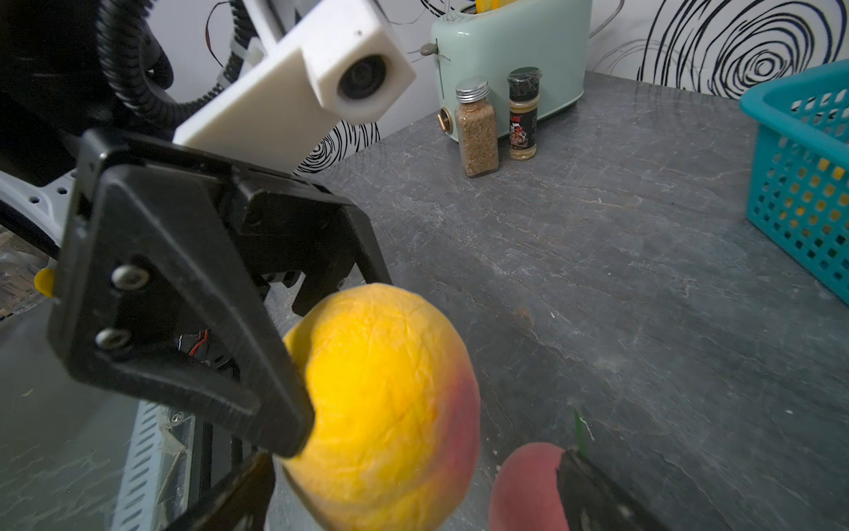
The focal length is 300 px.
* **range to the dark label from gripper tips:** 41.8 cm
